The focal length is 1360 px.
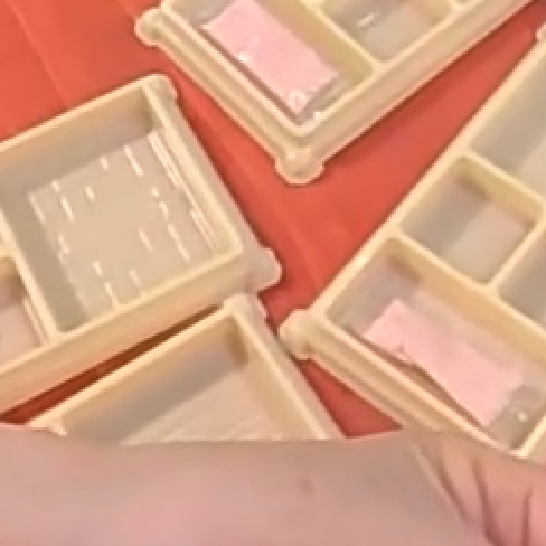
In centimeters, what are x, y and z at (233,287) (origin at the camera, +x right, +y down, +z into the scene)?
(-1.1, 0.4, 38.6)

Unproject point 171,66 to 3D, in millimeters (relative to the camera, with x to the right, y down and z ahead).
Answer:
(-32, -66, 426)

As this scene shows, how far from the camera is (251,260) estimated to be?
38.9cm

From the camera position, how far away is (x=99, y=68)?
42.8cm

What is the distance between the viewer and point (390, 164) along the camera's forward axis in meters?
0.407

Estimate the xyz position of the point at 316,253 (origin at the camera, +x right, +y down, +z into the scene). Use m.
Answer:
(0.013, -0.006, 0.396)

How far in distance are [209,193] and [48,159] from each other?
5.0cm

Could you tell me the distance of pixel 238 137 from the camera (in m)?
0.412

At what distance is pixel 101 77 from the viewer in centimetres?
42.6

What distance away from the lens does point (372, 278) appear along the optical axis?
0.384 metres

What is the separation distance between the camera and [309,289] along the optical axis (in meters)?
0.391

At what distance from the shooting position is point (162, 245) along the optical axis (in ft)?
1.331

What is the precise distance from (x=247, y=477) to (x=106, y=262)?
150 millimetres

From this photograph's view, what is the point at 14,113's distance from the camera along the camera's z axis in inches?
16.76
